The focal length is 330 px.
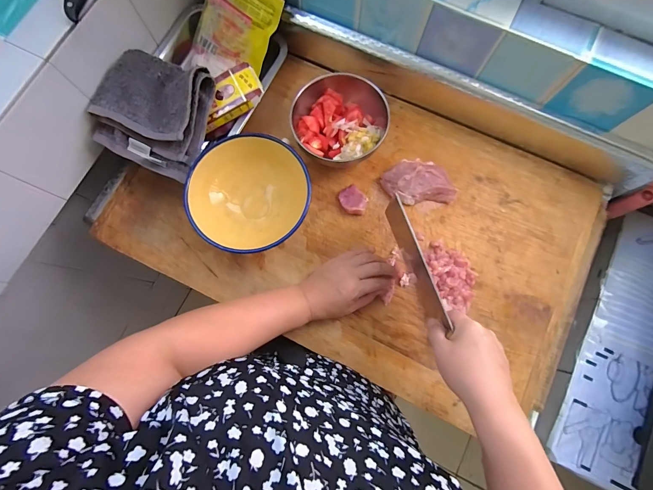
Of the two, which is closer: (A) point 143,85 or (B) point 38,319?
(A) point 143,85

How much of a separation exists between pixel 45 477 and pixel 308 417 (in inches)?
6.32

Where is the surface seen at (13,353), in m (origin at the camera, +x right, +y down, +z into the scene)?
(-0.645, 0.223, 0.664)

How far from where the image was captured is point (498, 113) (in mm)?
557

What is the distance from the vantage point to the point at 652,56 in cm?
40.4

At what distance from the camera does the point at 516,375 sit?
1.585 feet

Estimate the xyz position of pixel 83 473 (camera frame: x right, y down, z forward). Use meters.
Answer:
(-0.133, 0.125, 0.178)

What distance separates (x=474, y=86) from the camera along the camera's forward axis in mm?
495

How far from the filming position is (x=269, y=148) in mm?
500

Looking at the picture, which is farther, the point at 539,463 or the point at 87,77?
the point at 87,77

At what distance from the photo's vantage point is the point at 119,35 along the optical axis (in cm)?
46.6

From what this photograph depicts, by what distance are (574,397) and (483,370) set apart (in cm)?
41.8

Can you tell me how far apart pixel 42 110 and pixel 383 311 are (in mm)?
541

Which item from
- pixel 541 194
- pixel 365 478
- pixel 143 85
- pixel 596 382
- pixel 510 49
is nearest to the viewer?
pixel 365 478

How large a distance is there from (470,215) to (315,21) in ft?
1.297

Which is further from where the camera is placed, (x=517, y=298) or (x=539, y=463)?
(x=517, y=298)

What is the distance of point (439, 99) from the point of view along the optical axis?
0.571m

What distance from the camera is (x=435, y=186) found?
0.512 m

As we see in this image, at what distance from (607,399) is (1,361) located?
115.2 cm

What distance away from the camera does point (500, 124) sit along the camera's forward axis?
554 mm

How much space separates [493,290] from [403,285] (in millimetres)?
139

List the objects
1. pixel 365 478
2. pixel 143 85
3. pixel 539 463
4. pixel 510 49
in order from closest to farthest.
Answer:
pixel 365 478 → pixel 539 463 → pixel 510 49 → pixel 143 85

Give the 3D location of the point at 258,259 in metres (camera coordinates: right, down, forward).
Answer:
(-0.107, 0.023, 0.512)
